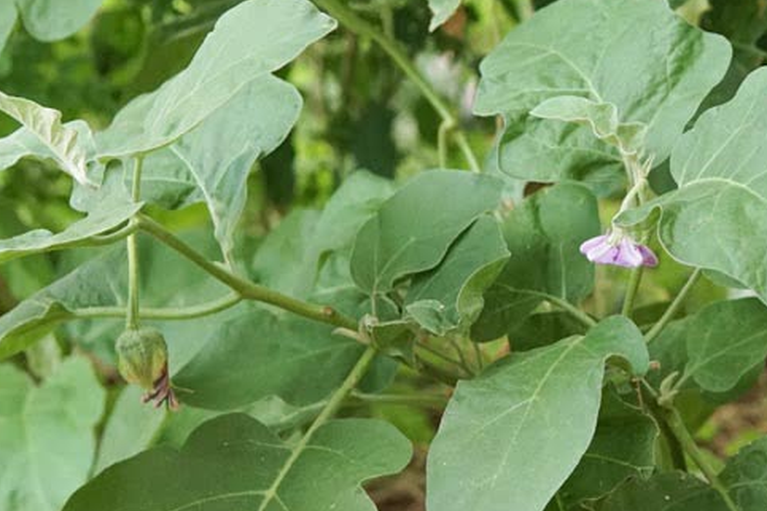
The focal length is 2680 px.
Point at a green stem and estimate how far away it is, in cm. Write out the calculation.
Location: (242, 282)
Edge pixels: (139, 226), (354, 335)
Apparent span = √((354 − 139)² + (335 − 226)²) = 241 px
Actual span ≈ 10.2 cm
Distance = focal length × actual span / apparent span = 2680 × 10.2 / 241 = 113.4 cm
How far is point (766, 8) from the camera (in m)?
1.471
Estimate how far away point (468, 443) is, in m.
1.083
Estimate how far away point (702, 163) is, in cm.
111.9
